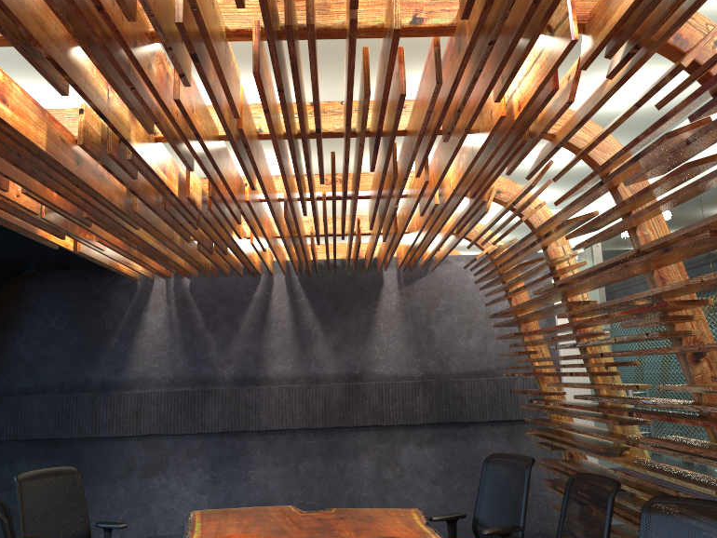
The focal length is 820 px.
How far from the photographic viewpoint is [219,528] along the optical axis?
239 inches

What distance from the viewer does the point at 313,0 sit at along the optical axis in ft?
8.28

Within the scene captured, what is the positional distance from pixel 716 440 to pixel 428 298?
5.13 m

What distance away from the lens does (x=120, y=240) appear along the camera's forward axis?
6.85 m

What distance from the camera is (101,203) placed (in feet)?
16.7

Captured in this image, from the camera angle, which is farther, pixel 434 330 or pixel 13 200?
pixel 434 330

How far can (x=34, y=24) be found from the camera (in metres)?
2.54

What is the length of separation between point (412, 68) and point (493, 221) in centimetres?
168

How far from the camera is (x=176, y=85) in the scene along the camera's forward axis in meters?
3.20

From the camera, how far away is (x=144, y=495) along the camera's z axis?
8.88 m

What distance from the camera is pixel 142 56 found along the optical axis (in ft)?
9.33

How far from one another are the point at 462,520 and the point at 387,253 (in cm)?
310

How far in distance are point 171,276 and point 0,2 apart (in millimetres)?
7011

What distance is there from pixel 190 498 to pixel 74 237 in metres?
3.69

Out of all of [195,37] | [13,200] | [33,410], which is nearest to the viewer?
[195,37]

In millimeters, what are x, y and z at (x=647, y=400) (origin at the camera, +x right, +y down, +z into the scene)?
(1573, 706, 4581)

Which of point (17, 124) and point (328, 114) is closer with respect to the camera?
point (17, 124)

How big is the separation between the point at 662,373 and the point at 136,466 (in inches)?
211

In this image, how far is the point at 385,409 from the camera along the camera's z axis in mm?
9039

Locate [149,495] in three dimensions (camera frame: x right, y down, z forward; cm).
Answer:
(-217, 232, 889)

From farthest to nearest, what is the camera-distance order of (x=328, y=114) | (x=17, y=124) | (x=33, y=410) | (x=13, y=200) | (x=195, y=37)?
(x=33, y=410) → (x=13, y=200) → (x=328, y=114) → (x=17, y=124) → (x=195, y=37)

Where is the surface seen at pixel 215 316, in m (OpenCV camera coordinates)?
(-1.57, 0.51, 9.13)

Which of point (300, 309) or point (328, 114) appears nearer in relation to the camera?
point (328, 114)
